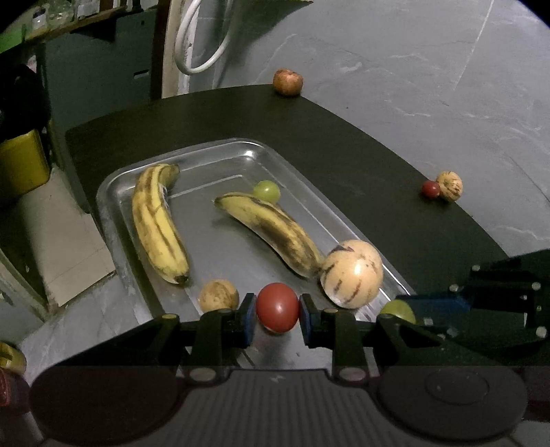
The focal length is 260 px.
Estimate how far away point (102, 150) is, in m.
0.252
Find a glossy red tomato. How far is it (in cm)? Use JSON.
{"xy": [277, 312], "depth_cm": 14.7}
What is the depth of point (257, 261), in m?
0.213
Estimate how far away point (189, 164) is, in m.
0.261
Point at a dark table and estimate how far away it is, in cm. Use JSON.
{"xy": [361, 165], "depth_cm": 36.7}
